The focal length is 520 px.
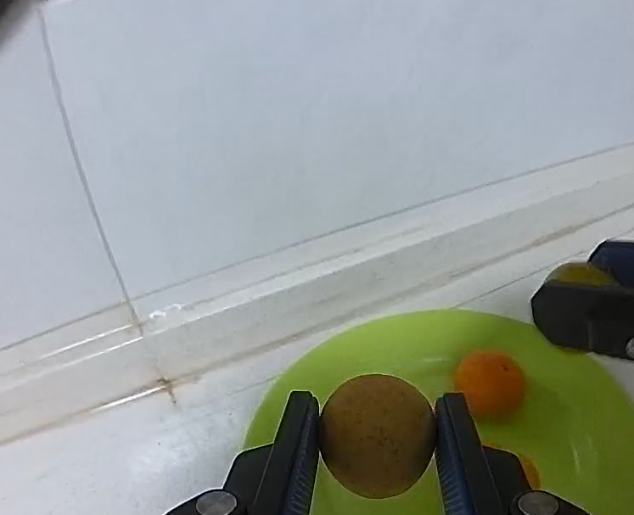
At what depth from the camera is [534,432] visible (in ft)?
0.85

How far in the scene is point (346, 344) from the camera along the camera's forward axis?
1.046 ft

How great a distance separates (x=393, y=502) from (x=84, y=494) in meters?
0.18

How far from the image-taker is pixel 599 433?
243mm

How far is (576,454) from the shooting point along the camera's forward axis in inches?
9.54

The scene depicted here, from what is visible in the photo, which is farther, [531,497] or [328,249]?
[328,249]

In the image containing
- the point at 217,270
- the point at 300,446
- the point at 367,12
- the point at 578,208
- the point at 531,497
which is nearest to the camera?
the point at 531,497

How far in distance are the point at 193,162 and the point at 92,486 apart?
20.1 cm

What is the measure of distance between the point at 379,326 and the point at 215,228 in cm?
12.0

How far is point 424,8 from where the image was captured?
28.7cm

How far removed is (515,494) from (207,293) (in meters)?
0.27

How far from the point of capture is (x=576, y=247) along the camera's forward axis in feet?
1.33

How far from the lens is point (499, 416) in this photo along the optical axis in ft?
0.87

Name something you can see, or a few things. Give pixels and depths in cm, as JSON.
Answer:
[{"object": "lime-green plate", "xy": [603, 461], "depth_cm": 22.9}, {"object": "round brown speckled fruit", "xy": [376, 437], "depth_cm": 10.5}]

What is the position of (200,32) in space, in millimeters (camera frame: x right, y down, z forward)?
(-62, -116, 249)

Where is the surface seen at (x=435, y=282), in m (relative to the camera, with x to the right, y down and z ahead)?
(0.089, 0.018, 0.385)

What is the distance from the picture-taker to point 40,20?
212 millimetres

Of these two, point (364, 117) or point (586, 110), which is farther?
point (586, 110)
